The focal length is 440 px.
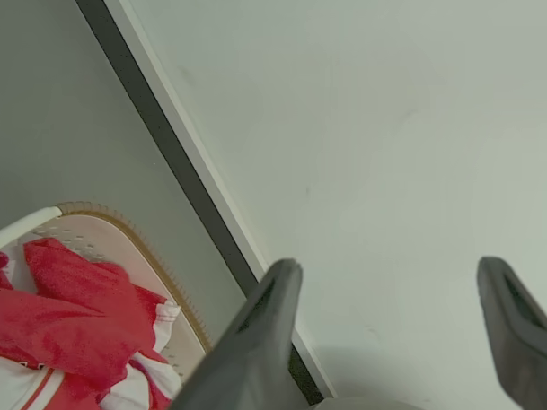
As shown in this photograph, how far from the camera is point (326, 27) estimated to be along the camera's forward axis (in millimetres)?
544

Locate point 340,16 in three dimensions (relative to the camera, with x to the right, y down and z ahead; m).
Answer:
(0.081, -0.224, 0.531)

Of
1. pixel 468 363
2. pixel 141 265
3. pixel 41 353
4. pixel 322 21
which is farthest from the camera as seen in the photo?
pixel 468 363

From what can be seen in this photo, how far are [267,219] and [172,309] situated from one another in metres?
0.274

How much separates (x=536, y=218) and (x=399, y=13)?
32.5 centimetres

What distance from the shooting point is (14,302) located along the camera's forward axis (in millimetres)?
370

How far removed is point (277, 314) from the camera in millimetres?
92

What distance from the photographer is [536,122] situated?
19.27 inches

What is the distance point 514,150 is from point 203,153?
1.456 feet

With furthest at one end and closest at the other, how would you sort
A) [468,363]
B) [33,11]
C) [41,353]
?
[468,363], [33,11], [41,353]

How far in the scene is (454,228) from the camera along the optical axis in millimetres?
601

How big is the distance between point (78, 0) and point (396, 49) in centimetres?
42.2

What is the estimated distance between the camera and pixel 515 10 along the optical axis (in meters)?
0.448

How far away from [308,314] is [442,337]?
0.804 ft

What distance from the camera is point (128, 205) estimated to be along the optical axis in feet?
2.171

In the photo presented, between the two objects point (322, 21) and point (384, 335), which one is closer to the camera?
point (322, 21)

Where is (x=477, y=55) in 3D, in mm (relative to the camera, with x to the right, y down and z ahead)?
(235, -178, 485)

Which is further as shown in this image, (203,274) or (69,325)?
(203,274)

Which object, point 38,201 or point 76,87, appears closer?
point 38,201

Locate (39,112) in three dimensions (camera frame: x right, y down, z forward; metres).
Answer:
(-0.264, -0.105, 0.584)

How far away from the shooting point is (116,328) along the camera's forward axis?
38.4cm

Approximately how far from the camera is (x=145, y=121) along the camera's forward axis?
0.710 metres

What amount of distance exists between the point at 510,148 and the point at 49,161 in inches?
21.99
